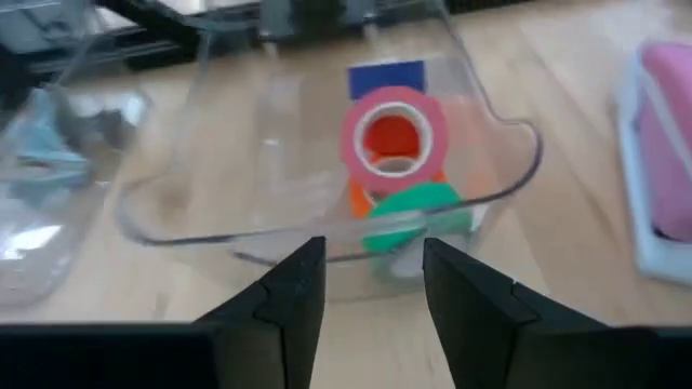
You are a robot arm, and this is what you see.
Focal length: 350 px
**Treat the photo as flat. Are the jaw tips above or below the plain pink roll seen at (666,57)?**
below

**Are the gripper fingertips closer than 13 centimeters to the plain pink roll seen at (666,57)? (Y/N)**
N

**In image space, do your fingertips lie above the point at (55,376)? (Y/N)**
Y

